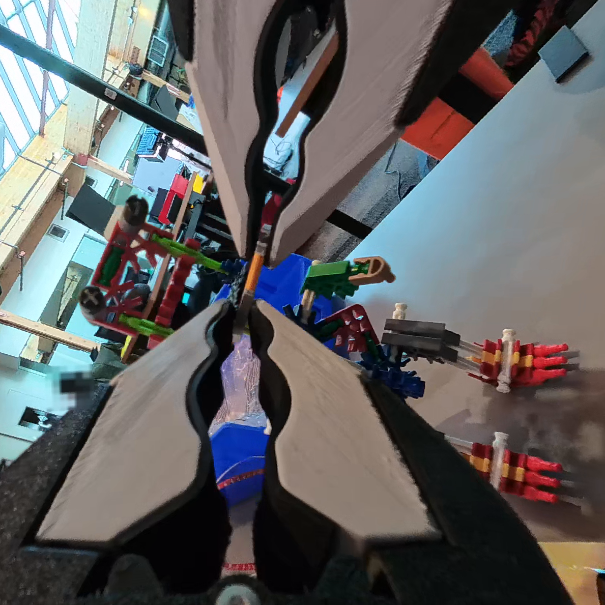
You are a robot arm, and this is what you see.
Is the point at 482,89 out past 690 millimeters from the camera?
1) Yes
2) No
1)

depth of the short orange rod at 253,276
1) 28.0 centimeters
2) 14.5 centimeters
2)

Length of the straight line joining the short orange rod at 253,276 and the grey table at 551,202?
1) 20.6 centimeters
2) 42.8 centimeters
1)

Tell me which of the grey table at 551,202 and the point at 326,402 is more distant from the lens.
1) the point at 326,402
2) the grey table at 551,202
2)

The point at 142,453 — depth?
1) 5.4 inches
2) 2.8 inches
2)

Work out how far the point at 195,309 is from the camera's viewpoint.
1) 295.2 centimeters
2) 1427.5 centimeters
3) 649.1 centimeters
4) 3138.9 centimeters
1)

